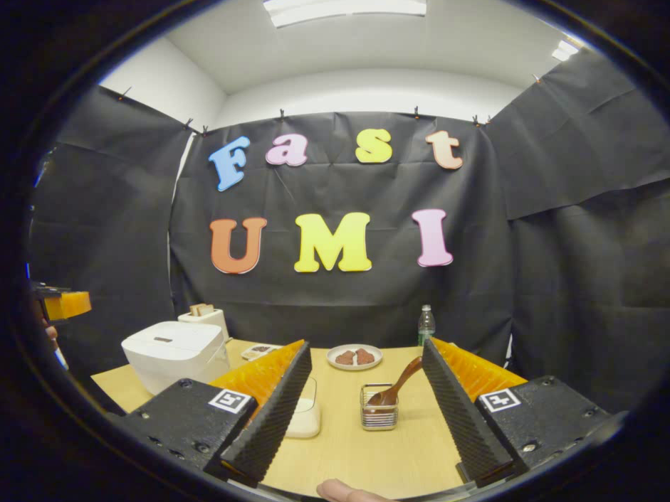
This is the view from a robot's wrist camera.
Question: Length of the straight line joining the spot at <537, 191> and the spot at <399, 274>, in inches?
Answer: around 30 in

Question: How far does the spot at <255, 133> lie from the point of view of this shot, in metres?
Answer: around 1.10 m

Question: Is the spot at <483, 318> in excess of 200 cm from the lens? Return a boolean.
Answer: false

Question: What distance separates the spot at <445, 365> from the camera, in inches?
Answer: around 4 in

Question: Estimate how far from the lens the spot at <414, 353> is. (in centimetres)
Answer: around 73 cm

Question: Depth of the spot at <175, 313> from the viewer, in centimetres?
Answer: around 96 cm

